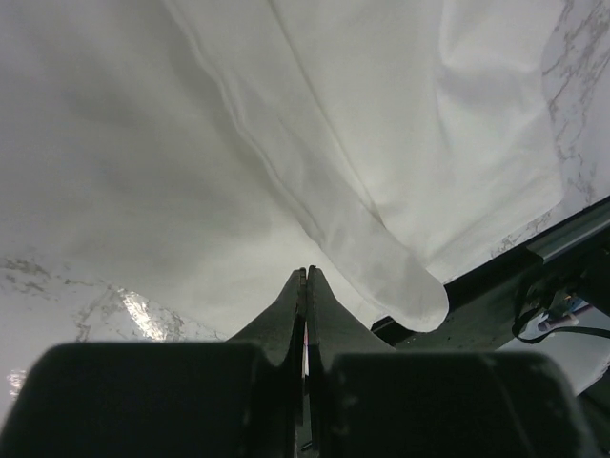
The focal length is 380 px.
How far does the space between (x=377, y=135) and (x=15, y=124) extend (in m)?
0.14

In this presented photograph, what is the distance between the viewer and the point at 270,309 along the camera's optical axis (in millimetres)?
100

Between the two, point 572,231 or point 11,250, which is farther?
point 572,231

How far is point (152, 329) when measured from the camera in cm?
17.7

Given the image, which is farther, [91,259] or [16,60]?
[91,259]

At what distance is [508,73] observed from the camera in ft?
0.64

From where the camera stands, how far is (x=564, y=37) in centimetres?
20.4

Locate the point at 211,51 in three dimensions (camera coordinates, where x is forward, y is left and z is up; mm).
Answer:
(126, 34, 61)

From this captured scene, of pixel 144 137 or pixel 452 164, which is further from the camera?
pixel 452 164

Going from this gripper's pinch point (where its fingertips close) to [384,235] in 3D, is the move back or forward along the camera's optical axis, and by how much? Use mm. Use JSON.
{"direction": "forward", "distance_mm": 53}

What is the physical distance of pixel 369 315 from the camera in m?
0.25

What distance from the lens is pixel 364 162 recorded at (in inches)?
7.11

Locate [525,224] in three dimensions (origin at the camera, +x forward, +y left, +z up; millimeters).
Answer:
(269, -156, 4)

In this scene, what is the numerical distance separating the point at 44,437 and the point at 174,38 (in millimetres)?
121

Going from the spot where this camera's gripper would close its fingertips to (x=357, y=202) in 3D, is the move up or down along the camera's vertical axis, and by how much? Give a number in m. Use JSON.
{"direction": "up", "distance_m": 0.033}

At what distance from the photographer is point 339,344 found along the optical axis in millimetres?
75

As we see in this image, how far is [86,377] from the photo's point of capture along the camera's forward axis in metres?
0.03

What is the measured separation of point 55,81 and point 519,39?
203mm

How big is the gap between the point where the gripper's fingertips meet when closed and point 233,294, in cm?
5.5

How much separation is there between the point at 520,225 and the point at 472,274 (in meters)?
0.06

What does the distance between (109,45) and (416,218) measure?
165 mm

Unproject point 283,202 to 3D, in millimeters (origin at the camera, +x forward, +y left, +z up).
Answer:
(170, 12, 13)

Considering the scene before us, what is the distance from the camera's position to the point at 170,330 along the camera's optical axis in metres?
0.18

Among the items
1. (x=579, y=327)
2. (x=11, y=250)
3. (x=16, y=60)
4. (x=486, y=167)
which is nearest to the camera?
(x=16, y=60)

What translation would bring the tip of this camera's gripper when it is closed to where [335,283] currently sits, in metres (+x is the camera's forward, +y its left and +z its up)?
(0.066, -0.016, -0.012)

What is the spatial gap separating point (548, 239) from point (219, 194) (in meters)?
0.31

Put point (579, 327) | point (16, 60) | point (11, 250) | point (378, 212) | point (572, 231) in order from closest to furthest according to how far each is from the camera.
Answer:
point (16, 60), point (11, 250), point (378, 212), point (572, 231), point (579, 327)
